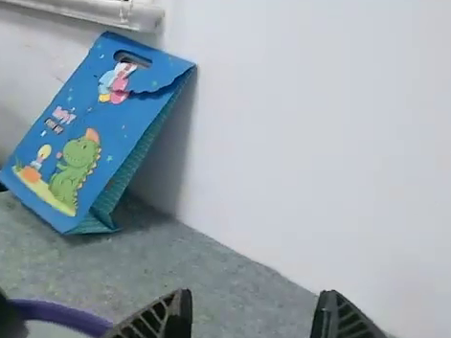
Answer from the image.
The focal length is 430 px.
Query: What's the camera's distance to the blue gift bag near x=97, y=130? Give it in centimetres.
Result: 56.4 cm
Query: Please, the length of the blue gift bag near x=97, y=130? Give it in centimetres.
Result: 26.6 cm
